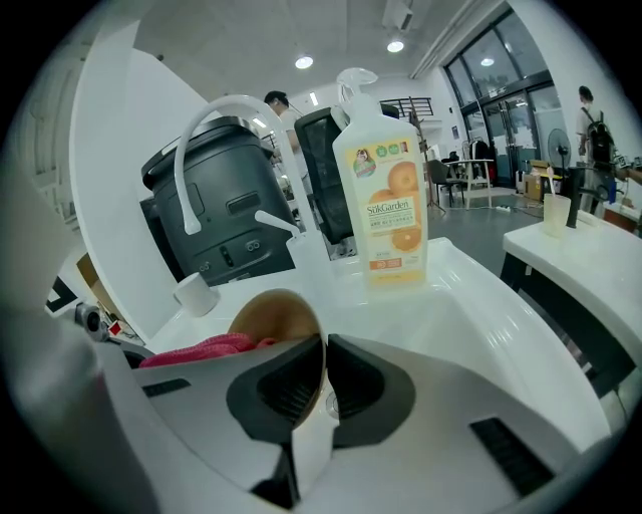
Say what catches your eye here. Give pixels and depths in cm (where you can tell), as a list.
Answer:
- cloth (201, 350)
- bowl (274, 316): 13.0 cm

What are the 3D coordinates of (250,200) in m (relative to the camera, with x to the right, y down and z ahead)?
(-0.275, -0.220, 0.511)

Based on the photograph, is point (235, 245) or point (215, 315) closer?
point (215, 315)

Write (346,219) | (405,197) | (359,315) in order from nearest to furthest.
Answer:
(405,197), (359,315), (346,219)

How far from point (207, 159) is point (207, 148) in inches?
1.72

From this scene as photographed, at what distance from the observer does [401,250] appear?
181 mm

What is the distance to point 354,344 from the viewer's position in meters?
0.088

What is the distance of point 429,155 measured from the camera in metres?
3.689

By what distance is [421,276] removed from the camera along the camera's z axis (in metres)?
0.191

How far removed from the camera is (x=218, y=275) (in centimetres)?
55.6

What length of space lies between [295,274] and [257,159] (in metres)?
0.500

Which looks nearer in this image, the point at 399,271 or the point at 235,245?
the point at 399,271

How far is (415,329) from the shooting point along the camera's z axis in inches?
8.26

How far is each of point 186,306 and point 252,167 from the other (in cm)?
51.6

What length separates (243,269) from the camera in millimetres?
574

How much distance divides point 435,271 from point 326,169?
0.657m

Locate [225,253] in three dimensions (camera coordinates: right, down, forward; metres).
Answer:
(-0.391, -0.023, 0.537)

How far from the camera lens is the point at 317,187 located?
2.328ft
